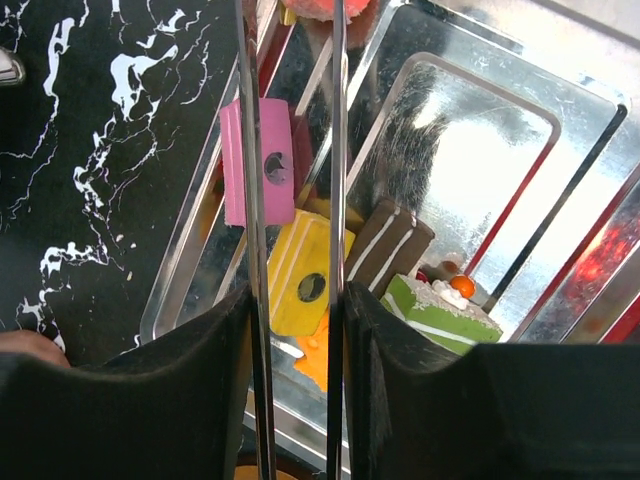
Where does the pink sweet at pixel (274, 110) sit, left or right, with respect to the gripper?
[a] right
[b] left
b
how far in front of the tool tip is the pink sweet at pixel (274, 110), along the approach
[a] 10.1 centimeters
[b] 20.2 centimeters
a
